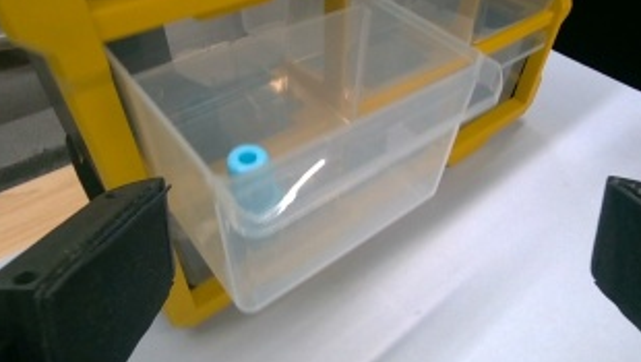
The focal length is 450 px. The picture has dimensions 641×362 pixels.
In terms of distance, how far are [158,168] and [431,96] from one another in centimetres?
10.9

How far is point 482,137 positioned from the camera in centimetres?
41.7

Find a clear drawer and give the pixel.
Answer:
(307, 158)

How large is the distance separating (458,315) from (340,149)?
22.3 centimetres

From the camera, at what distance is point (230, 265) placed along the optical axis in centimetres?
15.6

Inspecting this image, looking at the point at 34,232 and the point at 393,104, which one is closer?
the point at 393,104

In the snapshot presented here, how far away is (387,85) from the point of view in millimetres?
219

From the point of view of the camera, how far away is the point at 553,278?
1.083 feet

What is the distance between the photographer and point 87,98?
0.162 m

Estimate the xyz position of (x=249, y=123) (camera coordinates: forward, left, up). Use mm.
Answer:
(201, 32, 26)

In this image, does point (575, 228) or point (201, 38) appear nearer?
point (201, 38)

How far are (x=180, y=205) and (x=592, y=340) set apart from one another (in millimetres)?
283

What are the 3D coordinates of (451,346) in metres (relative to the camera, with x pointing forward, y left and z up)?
(0.294, -0.086, -0.108)

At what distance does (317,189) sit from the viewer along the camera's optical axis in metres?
0.131

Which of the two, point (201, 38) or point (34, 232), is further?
point (34, 232)

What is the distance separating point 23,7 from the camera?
0.132 metres

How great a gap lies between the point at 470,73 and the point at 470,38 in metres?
0.166

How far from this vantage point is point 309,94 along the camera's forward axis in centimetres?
21.4

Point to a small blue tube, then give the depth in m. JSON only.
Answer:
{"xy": [249, 176], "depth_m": 0.118}
